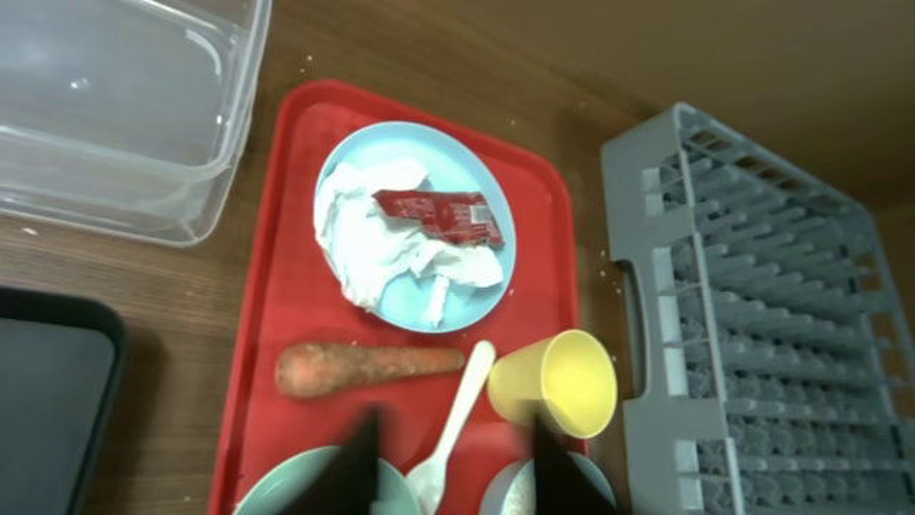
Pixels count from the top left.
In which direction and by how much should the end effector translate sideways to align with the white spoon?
The left/right displacement of the white spoon relative to the tool tip is 23mm left.
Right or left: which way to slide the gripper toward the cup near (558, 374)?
Relative to my fingers, the cup near (558, 374) is on my right.
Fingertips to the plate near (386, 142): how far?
The plate near (386, 142) lies roughly 343mm from the fingertips.
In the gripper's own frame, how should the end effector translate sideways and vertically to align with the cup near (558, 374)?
To line the gripper up with the cup near (558, 374) in its own frame, it should move 82mm right and 180mm down.
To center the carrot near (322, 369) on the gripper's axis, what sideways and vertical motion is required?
Aligning the claw with the carrot near (322, 369) in the gripper frame takes 87mm left and 122mm down.
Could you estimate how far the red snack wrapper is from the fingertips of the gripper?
The gap between the jaw tips and the red snack wrapper is about 297mm.
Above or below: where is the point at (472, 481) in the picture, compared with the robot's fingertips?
In the picture, the point at (472, 481) is below the robot's fingertips.
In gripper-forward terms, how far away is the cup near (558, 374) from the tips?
Along the gripper's pointing direction, the cup near (558, 374) lies ahead of the fingertips by 230mm.
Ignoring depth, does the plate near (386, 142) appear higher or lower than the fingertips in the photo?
The plate near (386, 142) is higher in the photo.
